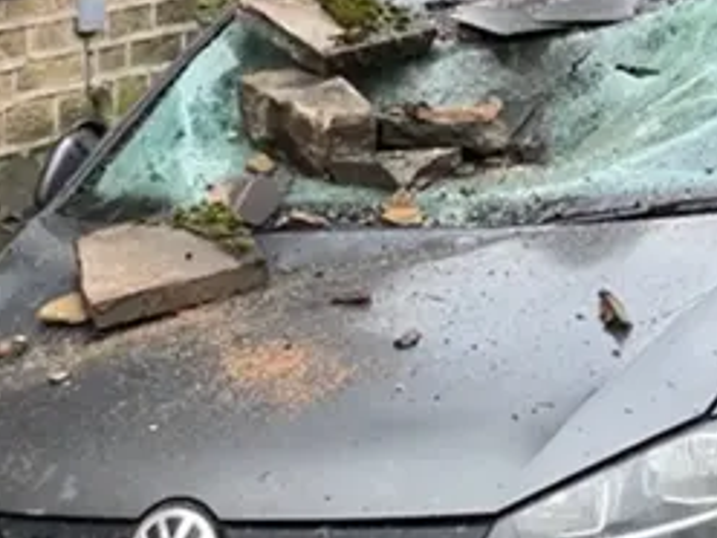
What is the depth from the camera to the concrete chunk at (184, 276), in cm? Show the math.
Edges: (78, 287), (252, 241)
Actual size across the view ≈ 35.8 cm
Size in pixels = sqrt((252 - 78)^2 + (287 - 241)^2) = 180 px
Focal length ≈ 2090 px
Distance from the camera = focal length * actual size / size in pixels = 2090 * 35.8 / 180 = 415.7 cm
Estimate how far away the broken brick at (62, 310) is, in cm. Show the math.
Edges: (36, 314), (87, 314)
Actual size across the view ≈ 10.2 cm
Size in pixels = 87 - 36 = 51 px
Distance from the camera = focal length * actual size / size in pixels = 2090 * 10.2 / 51 = 418.0 cm
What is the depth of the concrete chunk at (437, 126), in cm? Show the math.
Edges: (379, 134), (507, 125)
Actual size across the view ≈ 28.3 cm
Size in pixels = sqrt((507 - 379)^2 + (134 - 125)^2) = 128 px
Distance from the camera = focal length * actual size / size in pixels = 2090 * 28.3 / 128 = 462.1 cm
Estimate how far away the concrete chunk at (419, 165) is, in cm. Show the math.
Edges: (378, 160), (462, 156)
Actual size across the view ≈ 18.3 cm
Size in pixels = sqrt((462 - 378)^2 + (160 - 156)^2) = 84 px
Distance from the camera = focal length * actual size / size in pixels = 2090 * 18.3 / 84 = 455.3 cm
